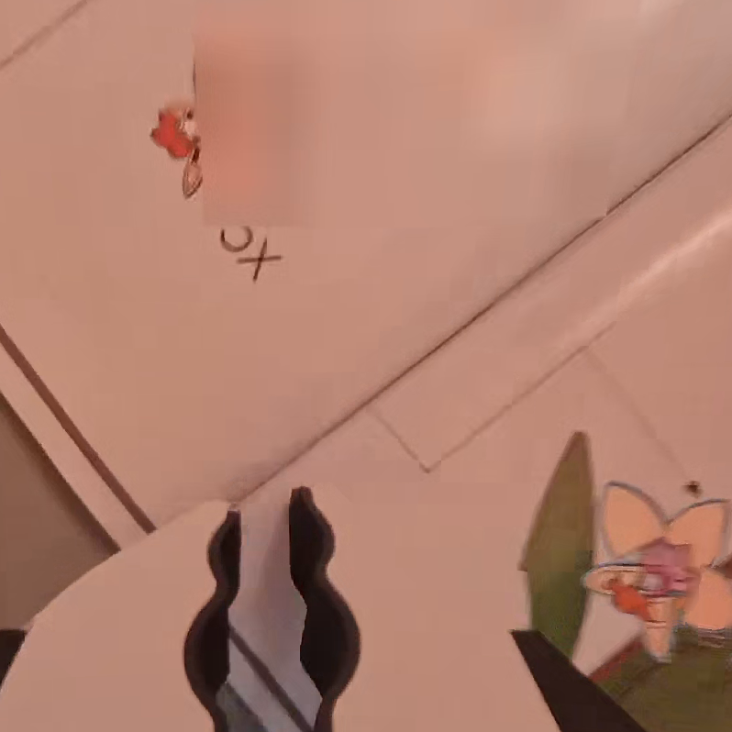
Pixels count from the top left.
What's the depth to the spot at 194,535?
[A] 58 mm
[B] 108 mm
B

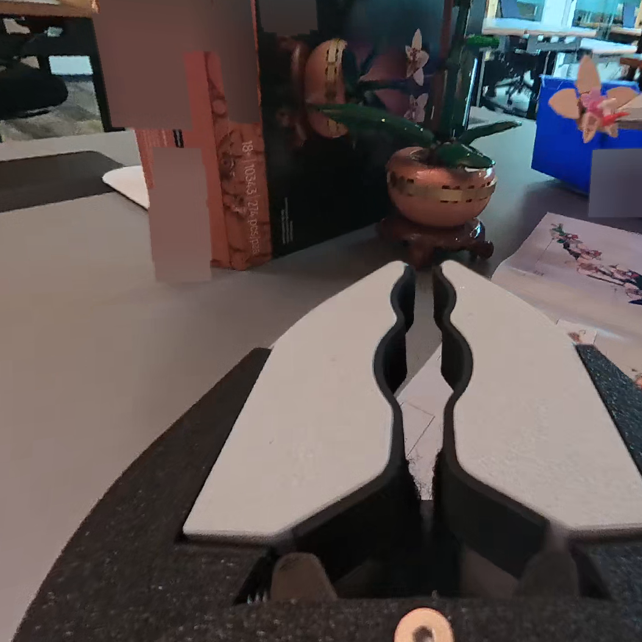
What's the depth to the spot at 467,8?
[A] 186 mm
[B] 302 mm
B

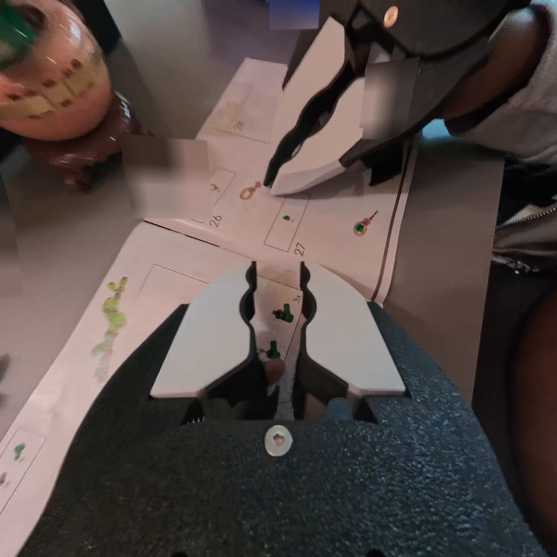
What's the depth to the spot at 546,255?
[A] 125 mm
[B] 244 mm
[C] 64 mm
B

